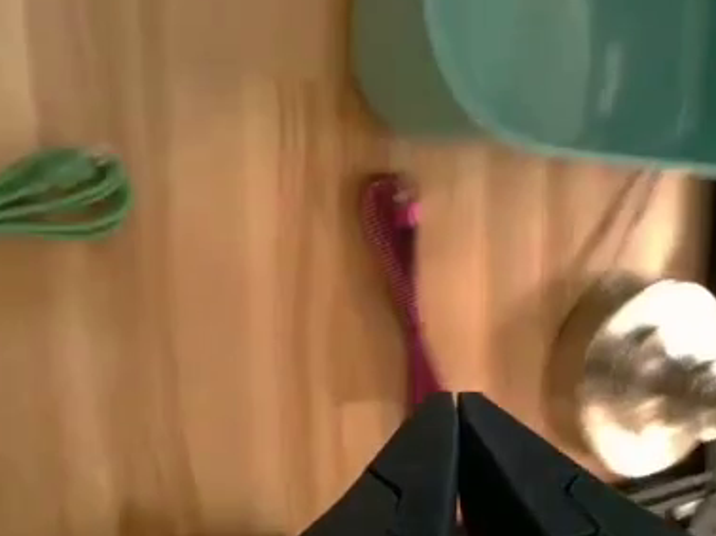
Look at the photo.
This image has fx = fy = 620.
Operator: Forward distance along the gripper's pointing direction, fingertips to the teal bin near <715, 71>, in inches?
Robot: Something like 12.6 in.
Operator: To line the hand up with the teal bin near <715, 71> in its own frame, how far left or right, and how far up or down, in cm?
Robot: Move 18.6 cm to the right and 6.2 cm up.
